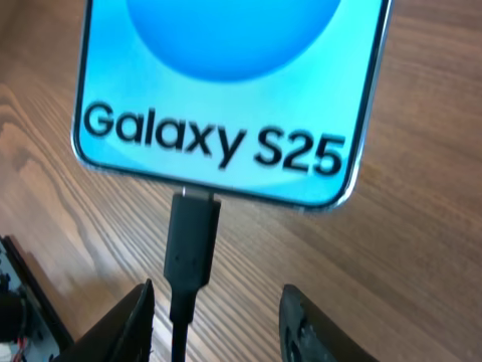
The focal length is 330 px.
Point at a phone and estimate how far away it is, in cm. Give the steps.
Pixel: (223, 104)
Edge pixels: (78, 75), (369, 107)
Span in pixels = √((369 − 78)² + (107 − 75)²) = 293 px
Real span ≈ 6.7 cm
Depth = focal length × real span / span in pixels = 330 × 6.7 / 293 = 7.5 cm
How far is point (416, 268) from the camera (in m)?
0.257
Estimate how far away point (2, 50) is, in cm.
69.0
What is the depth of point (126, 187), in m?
0.426
